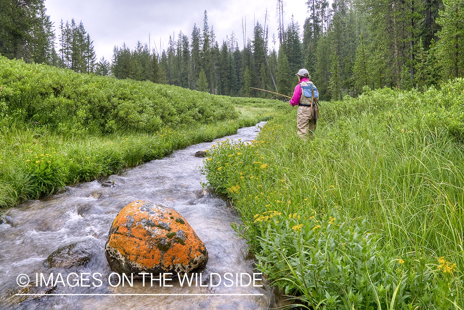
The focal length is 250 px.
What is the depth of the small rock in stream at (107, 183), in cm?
591.4
